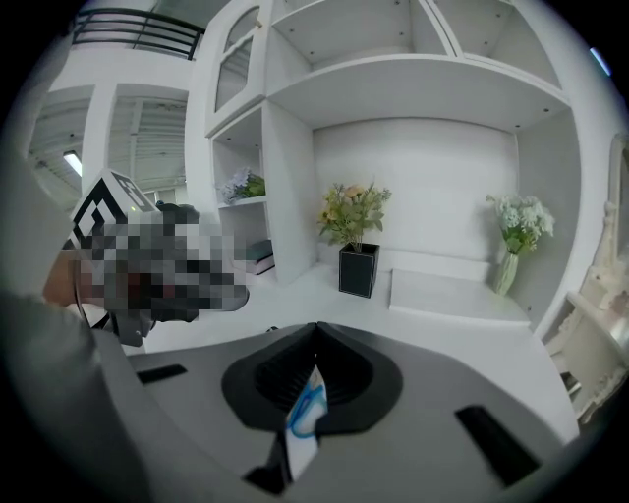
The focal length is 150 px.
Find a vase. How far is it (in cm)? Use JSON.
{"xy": [357, 267], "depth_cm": 34.8}
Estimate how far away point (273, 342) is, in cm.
7.3
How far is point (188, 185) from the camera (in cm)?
103.9
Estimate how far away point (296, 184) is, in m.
0.414
